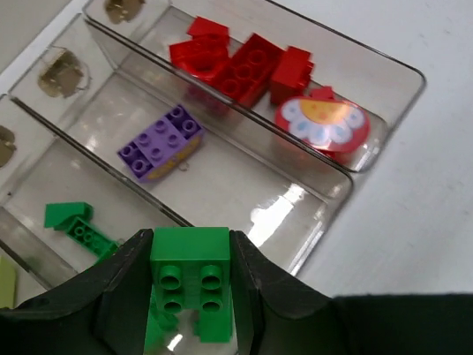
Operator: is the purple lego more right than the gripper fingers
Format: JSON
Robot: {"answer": false}
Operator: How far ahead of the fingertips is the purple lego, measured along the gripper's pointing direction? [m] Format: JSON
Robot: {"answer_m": 0.114}
